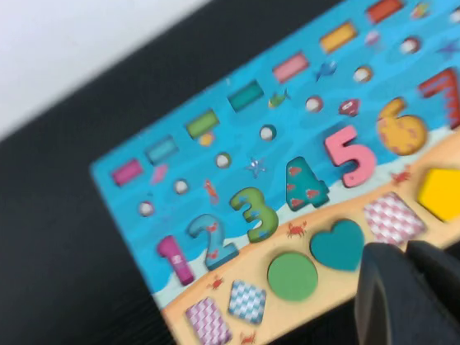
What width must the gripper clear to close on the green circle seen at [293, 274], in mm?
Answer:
I'd put it at 34 mm.
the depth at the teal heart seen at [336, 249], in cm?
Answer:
Estimated at 35.6 cm.
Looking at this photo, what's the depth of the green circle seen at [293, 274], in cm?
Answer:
About 35.9 cm.
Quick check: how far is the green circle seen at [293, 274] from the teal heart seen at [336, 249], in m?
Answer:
About 0.036 m apart.
